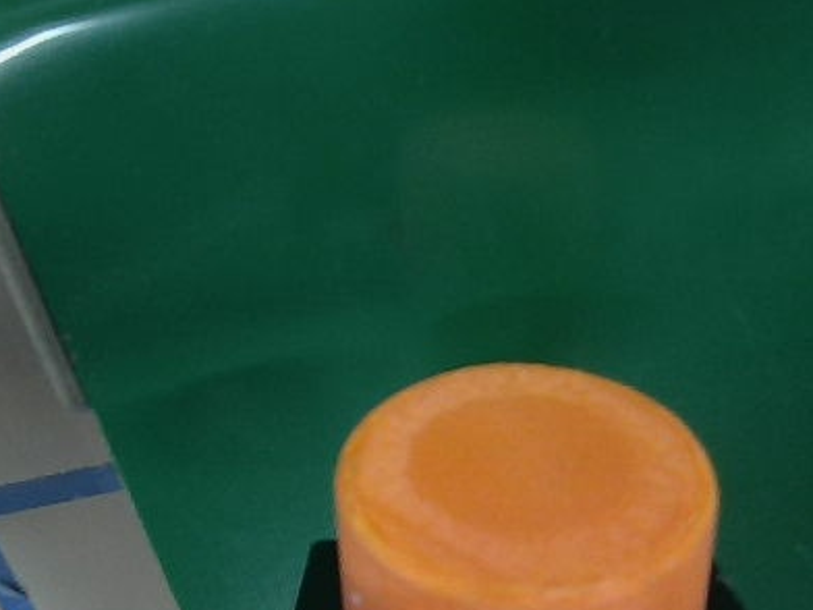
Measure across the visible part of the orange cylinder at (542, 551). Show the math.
True size ≈ 4.8 cm
Endpoints: (341, 551), (712, 551)
Apparent size = 712 - 341 = 371 px
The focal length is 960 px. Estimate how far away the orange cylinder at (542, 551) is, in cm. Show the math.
Distance = focal length * true size / apparent size = 960 * 4.8 / 371 = 12.4 cm
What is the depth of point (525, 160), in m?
0.161
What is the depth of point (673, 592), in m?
0.119
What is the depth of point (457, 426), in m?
0.139
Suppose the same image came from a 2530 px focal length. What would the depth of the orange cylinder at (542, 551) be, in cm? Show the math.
Distance = focal length * true size / apparent size = 2530 * 4.8 / 371 = 32.7 cm
